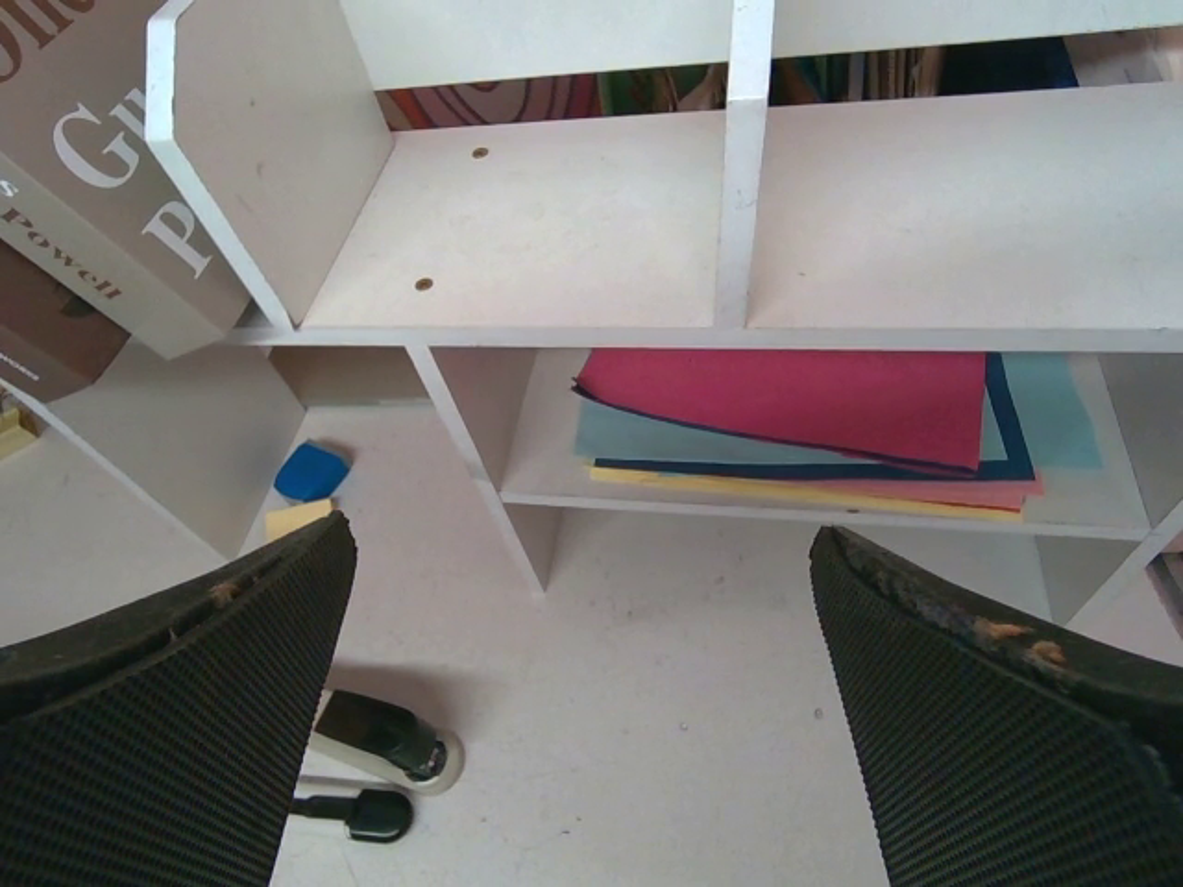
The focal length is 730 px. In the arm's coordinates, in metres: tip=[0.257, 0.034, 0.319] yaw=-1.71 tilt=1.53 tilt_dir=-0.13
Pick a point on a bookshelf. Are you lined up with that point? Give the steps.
Bookshelf: pixel (984, 222)
Going straight down, the gripper lands at: (682, 833)
Offset right in the image ~ 0.143 m
Offset up in the image ~ 0.163 m
Image right, in the arm's axes = (cos(yaw), sin(yaw)) = (cos(-1.71), sin(-1.71)) = (-0.139, -0.990)
Image up, in the arm's axes = (-sin(yaw), cos(yaw)) = (0.990, -0.139)
Move = offset right * image right + offset up * image up = 0.143 * (-0.139, -0.990) + 0.163 * (0.990, -0.139) = (0.141, -0.164) m
Goal = tip + move = (0.257, 0.034) + (0.141, -0.164) = (0.398, -0.130) m
Length of the move = sqrt(0.141**2 + (-0.164)**2) = 0.216 m
Lined up (within 0.02 m)? 0.216 >= 0.02, so no
